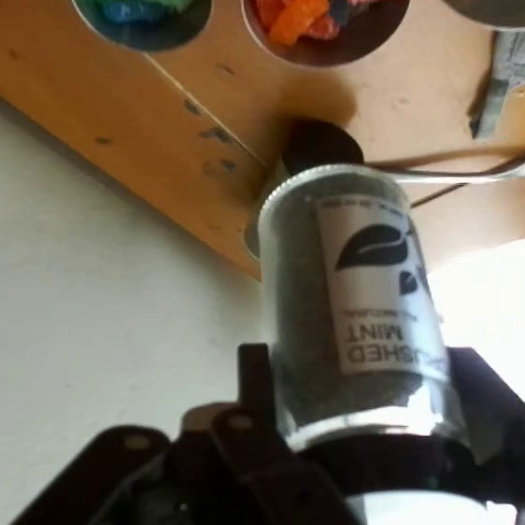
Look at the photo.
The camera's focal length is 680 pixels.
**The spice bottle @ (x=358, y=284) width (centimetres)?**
I'd estimate 3.7 centimetres.

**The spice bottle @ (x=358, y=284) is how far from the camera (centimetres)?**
About 14.8 centimetres from the camera.

